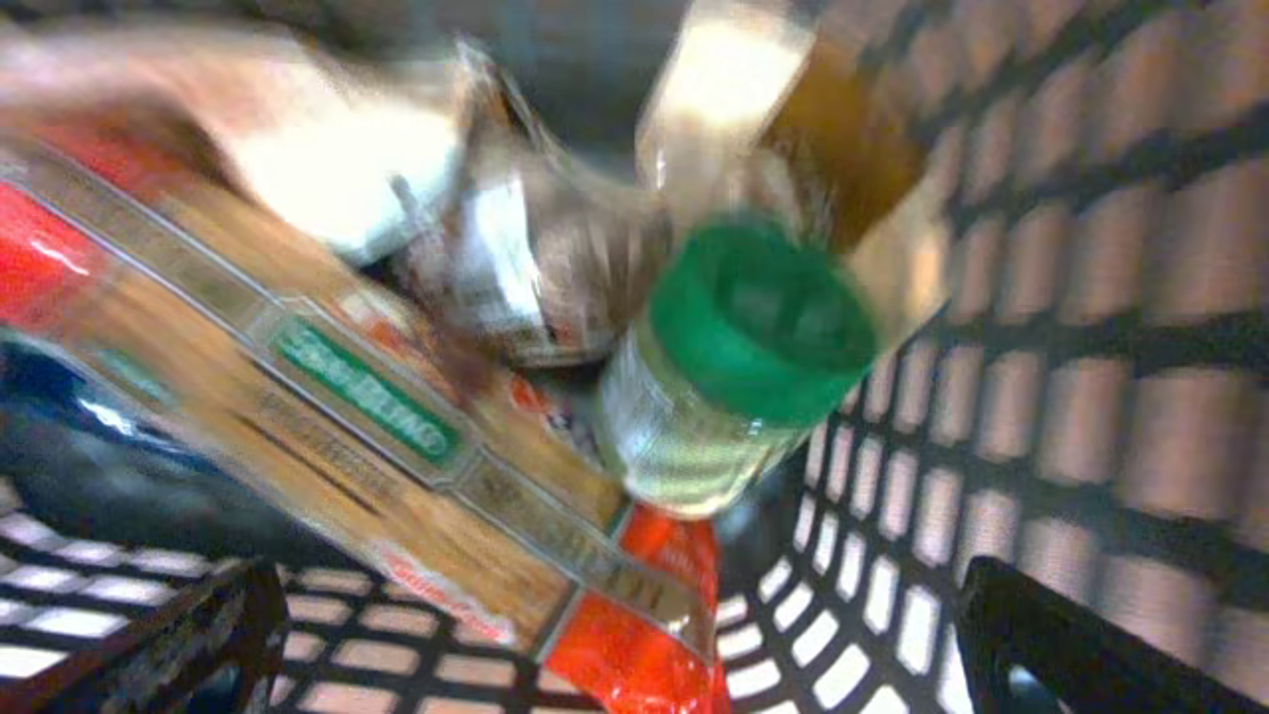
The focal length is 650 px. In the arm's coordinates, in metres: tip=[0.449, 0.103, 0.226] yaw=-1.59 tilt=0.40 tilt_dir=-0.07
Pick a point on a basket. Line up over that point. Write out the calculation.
Basket: pixel (1045, 443)
Spot straight below the gripper: (623, 449)
Gap right in the image ~ 0.096 m
Gap up in the image ~ 0.014 m
Image right, in the arm's axes = (cos(yaw), sin(yaw)) = (cos(-1.59), sin(-1.59)) = (-0.019, -1.000)
Image up, in the arm's axes = (-sin(yaw), cos(yaw)) = (1.000, -0.019)
Move = gap right * image right + gap up * image up = 0.096 * (-0.019, -1.000) + 0.014 * (1.000, -0.019) = (0.012, -0.096) m
New position = tip + move = (0.449, 0.103) + (0.012, -0.096) = (0.461, 0.007) m
Length of the move = sqrt(0.012**2 + (-0.096)**2) = 0.097 m
Lined up before the move (within 0.02 m)? 0.097 >= 0.02, so no
